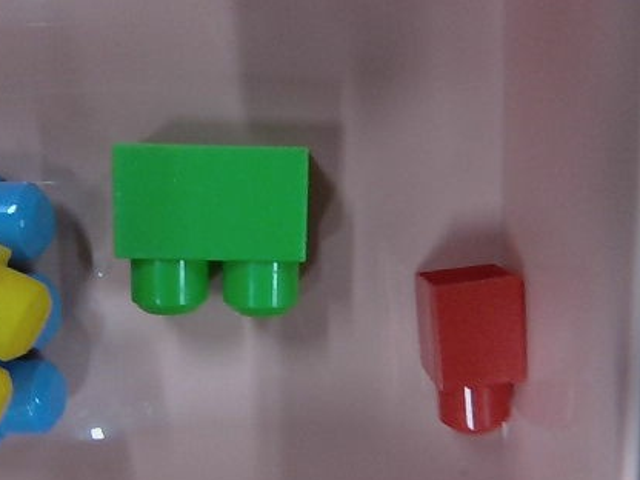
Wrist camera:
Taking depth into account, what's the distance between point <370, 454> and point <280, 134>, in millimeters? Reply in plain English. In the real scene, point <370, 454> and point <280, 134> are separated by 137 millimeters, point to point.
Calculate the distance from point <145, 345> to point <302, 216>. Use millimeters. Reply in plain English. The distance separating point <145, 345> and point <302, 216> is roughly 97 millimeters.
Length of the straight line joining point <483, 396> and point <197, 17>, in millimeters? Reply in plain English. Point <197, 17> lies at a distance from point <483, 396> of about 178 millimeters.
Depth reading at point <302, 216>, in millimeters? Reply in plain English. The camera sees point <302, 216> at a depth of 239 millimeters.
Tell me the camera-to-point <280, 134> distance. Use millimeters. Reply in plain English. The distance from the camera to point <280, 134> is 280 millimeters.
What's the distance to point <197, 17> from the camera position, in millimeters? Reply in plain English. The distance from the camera to point <197, 17> is 275 millimeters.
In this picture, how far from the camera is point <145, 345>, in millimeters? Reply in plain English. The distance from the camera to point <145, 345> is 289 millimeters.
